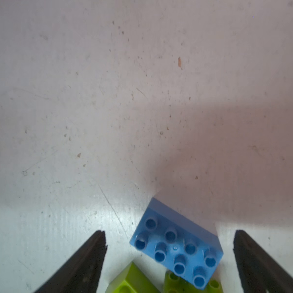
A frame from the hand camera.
Q1. If I'm the end effector, what's the offset to the blue brick at [177, 243] from my fingertips? I need it in centimetres. Just the number. Count left and up and forward as positive.
A1. [-0.8, -2.8, +1.6]

